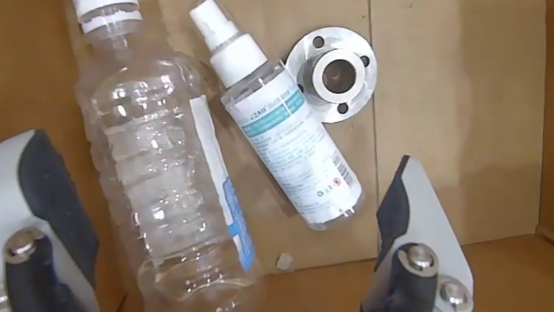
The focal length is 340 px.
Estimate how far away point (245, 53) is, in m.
0.176
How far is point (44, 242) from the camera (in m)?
0.080
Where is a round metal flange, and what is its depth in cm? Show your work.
Pixel: (334, 64)
Edges: (313, 30), (360, 109)
Apparent size = sqrt((360 - 313)^2 + (109 - 30)^2) = 92 px
Physical size ≈ 5.4 cm
Depth = focal length * physical size / apparent size = 340 * 5.4 / 92 = 20.0 cm
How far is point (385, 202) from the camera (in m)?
0.111
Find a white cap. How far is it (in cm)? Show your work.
Pixel: (238, 56)
Edges: (199, 2), (247, 74)
Apparent size = sqrt((247 - 199)^2 + (74 - 2)^2) = 87 px
Physical size ≈ 4.6 cm
Depth = focal length * physical size / apparent size = 340 * 4.6 / 87 = 18.0 cm
